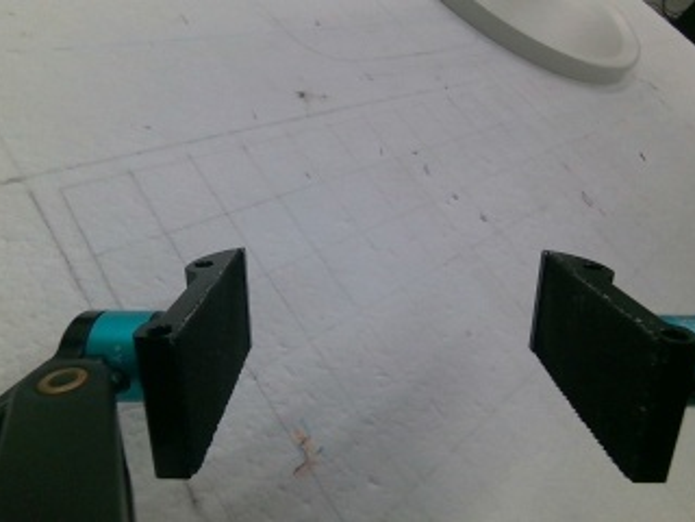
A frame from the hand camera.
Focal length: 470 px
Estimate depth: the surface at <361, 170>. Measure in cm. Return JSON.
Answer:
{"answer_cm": 18.3}
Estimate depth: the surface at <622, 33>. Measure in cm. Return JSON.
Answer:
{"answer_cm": 36.3}
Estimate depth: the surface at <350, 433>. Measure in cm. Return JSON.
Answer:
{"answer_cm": 12.5}
